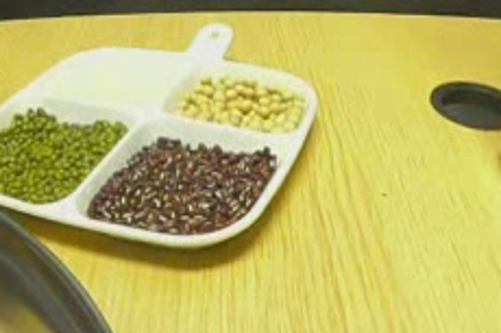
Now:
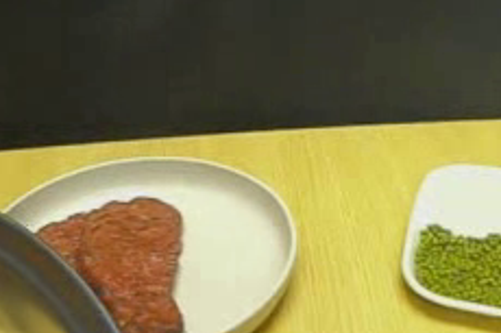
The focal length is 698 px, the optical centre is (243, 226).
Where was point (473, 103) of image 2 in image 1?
out of view
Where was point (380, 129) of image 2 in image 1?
[81, 24]
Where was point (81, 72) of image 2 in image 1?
out of view
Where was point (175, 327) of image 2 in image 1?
out of view
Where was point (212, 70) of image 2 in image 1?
out of view
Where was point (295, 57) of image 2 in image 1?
out of view
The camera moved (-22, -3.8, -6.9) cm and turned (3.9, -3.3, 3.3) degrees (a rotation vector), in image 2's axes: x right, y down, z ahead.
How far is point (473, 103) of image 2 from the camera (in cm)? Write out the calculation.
In image 1: out of view, so can't triangulate
Depth ~ 60.0 cm
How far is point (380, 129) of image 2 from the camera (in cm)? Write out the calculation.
In image 1: (81, 24)
Lens distortion: too large to triangulate
Depth ~ 58.8 cm
